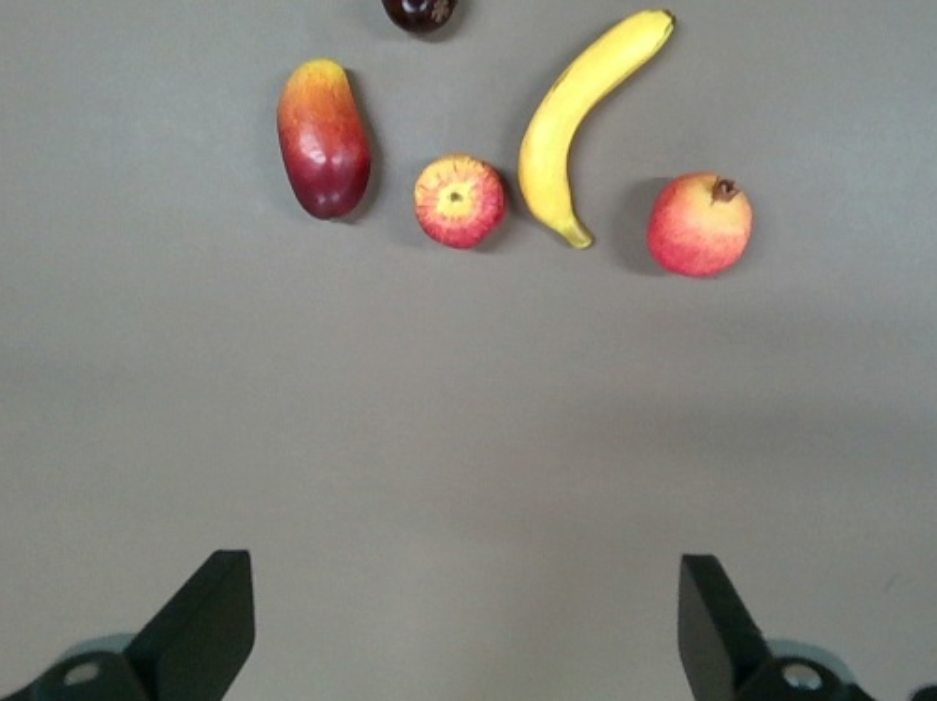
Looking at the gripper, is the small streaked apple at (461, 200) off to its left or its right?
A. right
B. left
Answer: B
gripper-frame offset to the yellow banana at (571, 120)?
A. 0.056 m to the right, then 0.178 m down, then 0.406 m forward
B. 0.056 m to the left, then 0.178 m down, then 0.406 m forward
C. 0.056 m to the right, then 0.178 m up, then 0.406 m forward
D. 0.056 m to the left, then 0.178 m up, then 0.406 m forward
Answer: C
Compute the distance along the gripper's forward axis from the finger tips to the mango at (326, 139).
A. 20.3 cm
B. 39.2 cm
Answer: B
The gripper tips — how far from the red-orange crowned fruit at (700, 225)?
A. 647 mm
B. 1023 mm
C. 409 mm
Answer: C
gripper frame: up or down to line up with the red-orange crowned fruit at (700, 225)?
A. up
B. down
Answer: A
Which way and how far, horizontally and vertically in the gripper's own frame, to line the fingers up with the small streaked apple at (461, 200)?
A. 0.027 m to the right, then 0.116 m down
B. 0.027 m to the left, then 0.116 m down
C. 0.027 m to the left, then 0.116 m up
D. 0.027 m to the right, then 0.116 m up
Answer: C
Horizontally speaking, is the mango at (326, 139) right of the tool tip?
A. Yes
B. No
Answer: B
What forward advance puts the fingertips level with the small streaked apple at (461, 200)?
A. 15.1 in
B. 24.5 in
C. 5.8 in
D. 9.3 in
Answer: A
